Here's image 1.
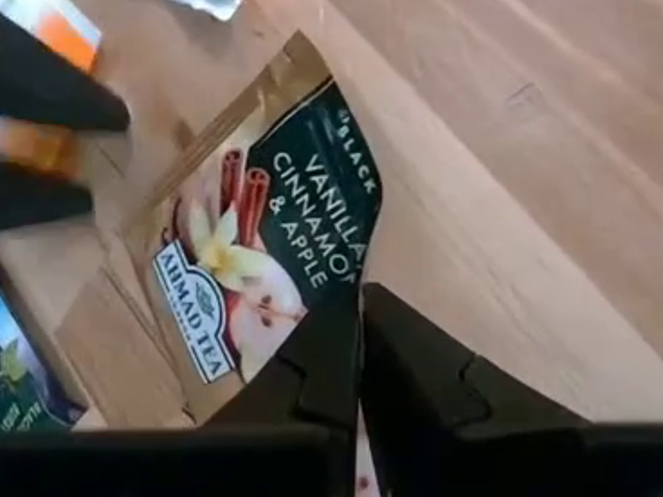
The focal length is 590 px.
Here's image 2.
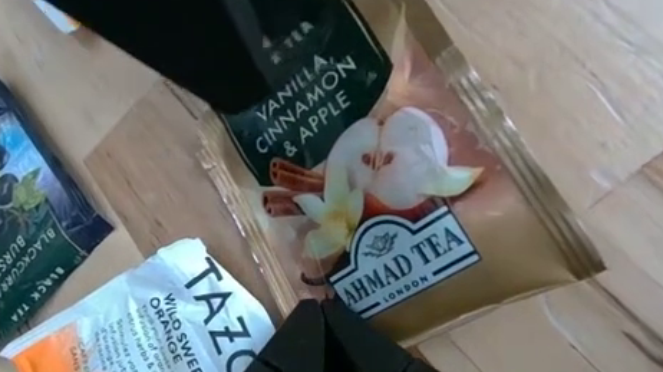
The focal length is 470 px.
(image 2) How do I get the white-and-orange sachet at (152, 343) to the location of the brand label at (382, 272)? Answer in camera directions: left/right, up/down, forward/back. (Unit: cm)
Right: 5.6 centimeters, up: 2.0 centimeters, back: 1.5 centimeters.
